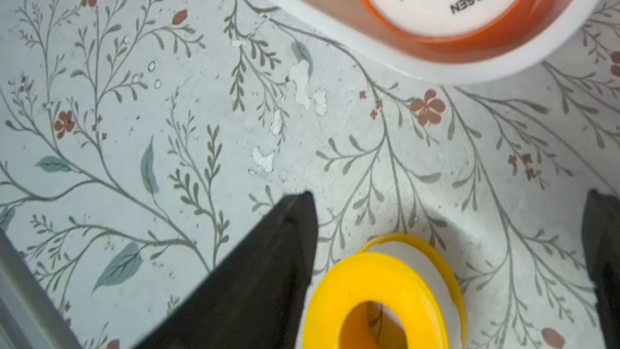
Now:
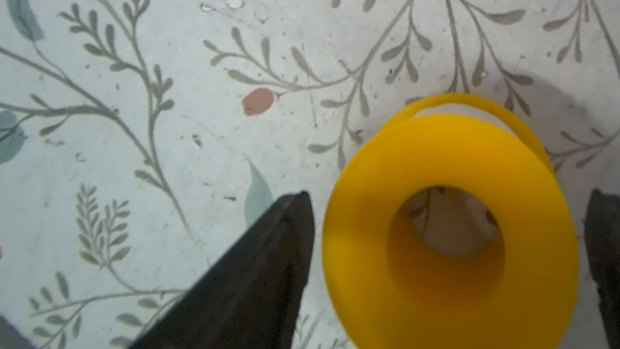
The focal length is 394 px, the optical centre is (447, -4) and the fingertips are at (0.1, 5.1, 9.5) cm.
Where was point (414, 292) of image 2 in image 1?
out of view
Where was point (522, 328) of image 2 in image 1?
out of view
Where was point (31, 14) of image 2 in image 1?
[152, 176]
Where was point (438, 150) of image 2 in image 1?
[366, 278]
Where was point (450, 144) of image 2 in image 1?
[372, 274]
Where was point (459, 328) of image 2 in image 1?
out of view
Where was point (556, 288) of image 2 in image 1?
out of view
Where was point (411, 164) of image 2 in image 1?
[353, 286]
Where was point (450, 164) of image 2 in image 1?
[376, 287]
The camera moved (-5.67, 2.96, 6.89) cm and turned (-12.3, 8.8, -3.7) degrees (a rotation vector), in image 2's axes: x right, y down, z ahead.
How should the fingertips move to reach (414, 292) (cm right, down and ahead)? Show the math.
Same point in image 1: out of view, so can't triangulate
Estimated depth ≈ 9.1 cm
Right of the camera ≈ -0.8 cm
Down from the camera ≈ 6.4 cm
Offset = (right, down, depth) − fingertips = (-0.8, 6.4, 9.1) − (0.1, 5.1, 9.5) = (-0.9, 1.3, -0.4) cm
Between the fingers? maybe
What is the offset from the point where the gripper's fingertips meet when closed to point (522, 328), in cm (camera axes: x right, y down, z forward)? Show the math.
Same point in image 1: out of view, so can't triangulate
Estimated depth ≈ 8.5 cm
Right of the camera ≈ 1.6 cm
Down from the camera ≈ 6.7 cm
Offset = (right, down, depth) − fingertips = (1.6, 6.7, 8.5) − (0.1, 5.1, 9.5) = (1.5, 1.6, -1.0) cm
Between the fingers? yes
